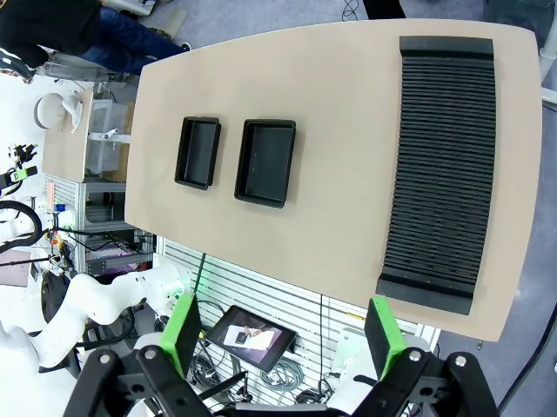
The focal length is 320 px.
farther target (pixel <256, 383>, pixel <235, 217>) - pixel <256, 383>
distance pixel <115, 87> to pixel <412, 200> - 3.191 meters
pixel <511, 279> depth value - 0.435 meters
